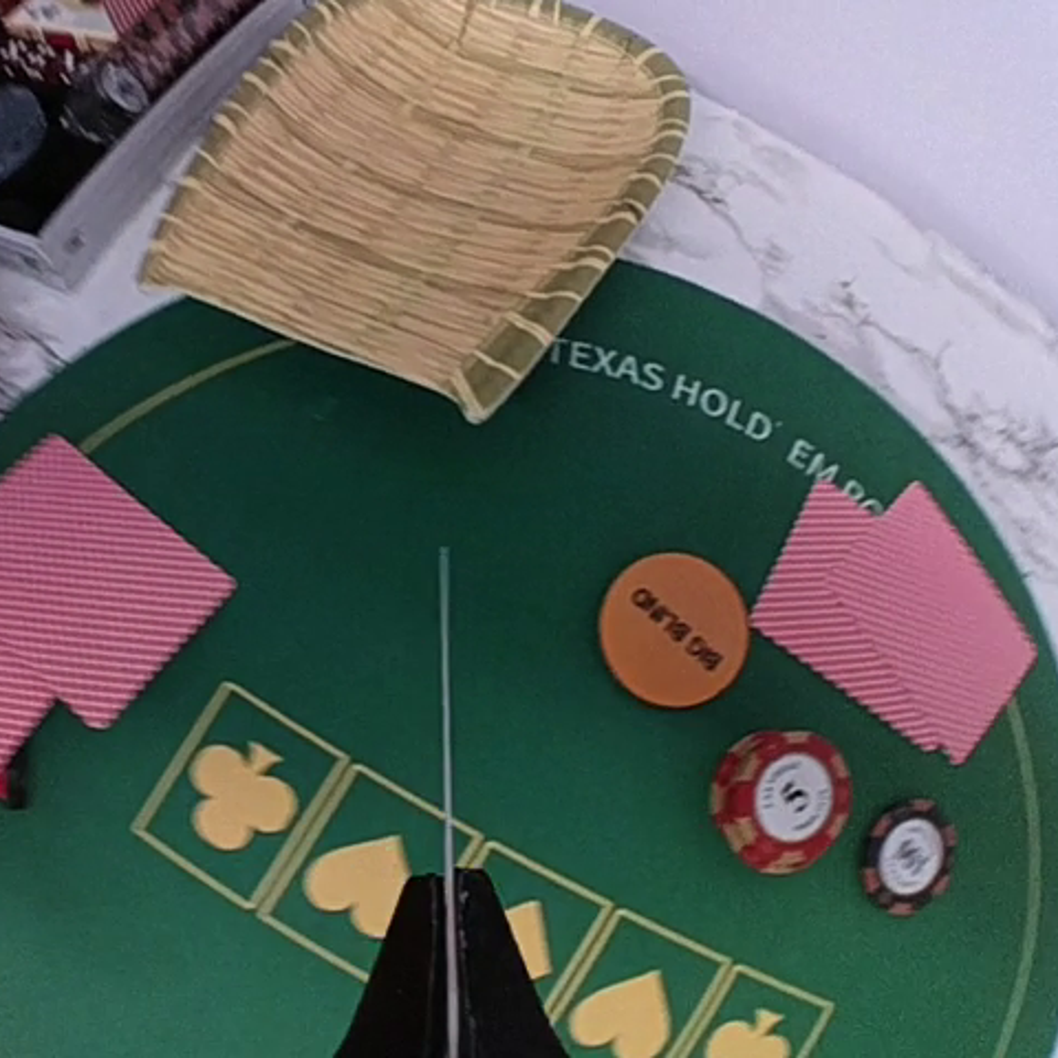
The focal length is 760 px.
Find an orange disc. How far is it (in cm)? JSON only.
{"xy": [673, 622], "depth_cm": 22.9}
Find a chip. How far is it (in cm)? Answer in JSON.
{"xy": [909, 849], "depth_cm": 20.6}
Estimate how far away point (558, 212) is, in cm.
25.4
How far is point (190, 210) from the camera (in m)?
0.244
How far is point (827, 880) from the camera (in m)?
0.206
